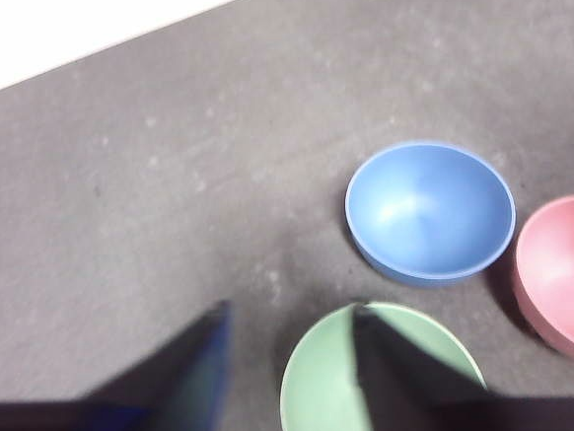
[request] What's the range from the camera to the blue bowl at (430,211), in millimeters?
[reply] Roughly 481 mm.
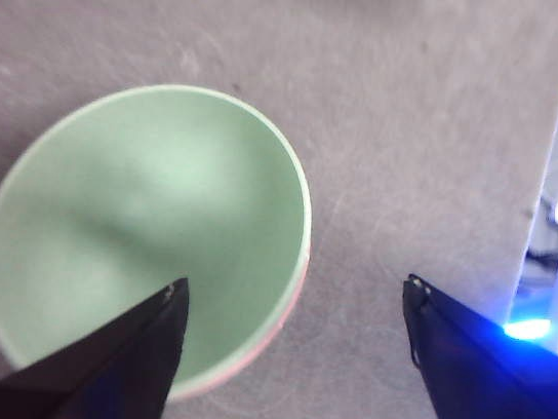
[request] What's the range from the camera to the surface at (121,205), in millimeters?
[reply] Roughly 296 mm.
